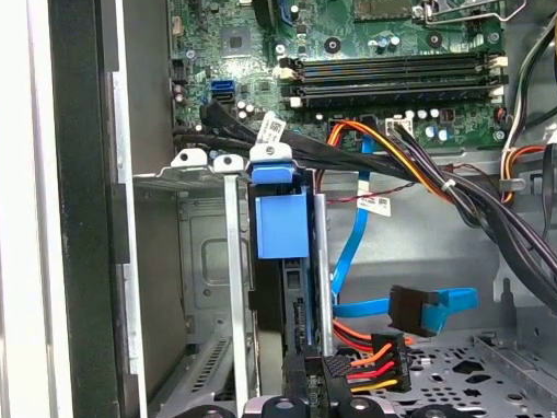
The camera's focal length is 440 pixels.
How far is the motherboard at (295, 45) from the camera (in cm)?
32.7
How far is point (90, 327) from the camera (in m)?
0.167
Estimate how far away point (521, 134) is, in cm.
32.5
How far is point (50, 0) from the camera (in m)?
0.166
